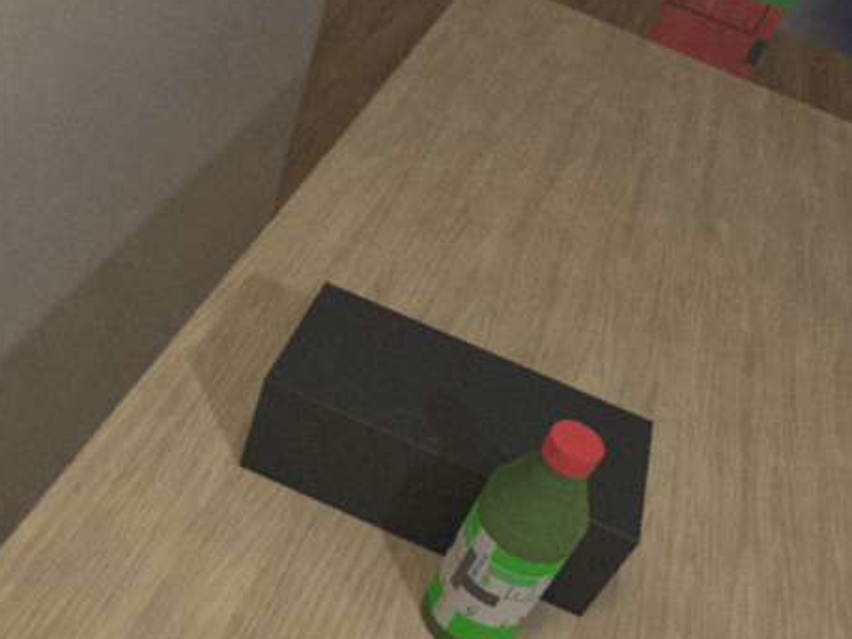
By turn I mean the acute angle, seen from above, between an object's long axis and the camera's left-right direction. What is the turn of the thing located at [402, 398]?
approximately 15°

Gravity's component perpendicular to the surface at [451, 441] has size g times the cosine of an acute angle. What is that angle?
approximately 0°

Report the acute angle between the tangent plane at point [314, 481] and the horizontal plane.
approximately 90°

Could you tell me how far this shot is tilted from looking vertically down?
approximately 54°

